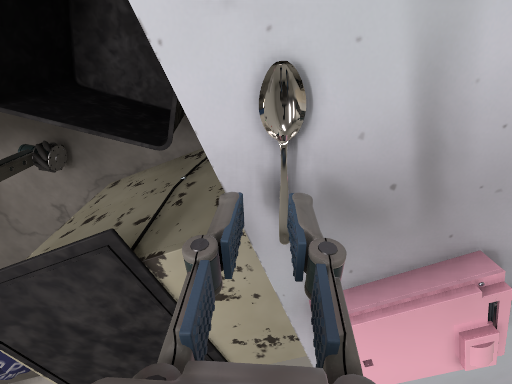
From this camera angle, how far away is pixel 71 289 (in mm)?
439

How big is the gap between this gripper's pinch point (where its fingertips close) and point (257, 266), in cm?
31.8

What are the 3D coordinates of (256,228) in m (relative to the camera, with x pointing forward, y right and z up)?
(0.203, 0.000, -0.030)

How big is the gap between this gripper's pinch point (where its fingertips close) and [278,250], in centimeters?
8.9

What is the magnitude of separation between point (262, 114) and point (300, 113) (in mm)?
24

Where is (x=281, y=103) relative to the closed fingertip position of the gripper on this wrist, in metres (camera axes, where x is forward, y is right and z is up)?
(0.018, 0.011, 0.073)

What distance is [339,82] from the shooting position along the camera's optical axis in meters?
0.150

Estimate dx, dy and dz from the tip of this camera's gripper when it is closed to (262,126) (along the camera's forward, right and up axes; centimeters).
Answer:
(2.7, -0.1, 6.1)

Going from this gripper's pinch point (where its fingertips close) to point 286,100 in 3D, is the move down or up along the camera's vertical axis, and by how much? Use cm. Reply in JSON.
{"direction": "up", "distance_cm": 7.5}

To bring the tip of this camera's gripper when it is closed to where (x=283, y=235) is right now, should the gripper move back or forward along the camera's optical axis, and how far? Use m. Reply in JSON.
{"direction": "forward", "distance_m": 0.069}

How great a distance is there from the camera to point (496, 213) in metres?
0.201

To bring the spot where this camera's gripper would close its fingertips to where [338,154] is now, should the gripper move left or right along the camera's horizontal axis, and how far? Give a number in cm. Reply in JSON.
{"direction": "right", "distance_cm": 5.3}

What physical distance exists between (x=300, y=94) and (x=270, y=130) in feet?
0.090

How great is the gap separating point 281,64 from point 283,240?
13.3 cm

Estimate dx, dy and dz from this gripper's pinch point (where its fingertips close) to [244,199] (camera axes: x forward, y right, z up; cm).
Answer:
(5.4, -1.4, 1.2)

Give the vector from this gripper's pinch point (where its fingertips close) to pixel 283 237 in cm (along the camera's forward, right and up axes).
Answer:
(7.0, 1.8, -2.0)

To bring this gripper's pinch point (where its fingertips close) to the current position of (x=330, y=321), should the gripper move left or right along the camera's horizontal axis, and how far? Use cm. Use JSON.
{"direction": "right", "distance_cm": 1.7}

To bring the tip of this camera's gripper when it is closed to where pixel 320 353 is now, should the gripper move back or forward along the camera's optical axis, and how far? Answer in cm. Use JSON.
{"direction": "back", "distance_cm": 5.9}

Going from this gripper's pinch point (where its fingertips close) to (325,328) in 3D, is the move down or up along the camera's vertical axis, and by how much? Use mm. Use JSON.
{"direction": "down", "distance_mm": 22}

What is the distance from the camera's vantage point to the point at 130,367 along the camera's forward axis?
0.573 m
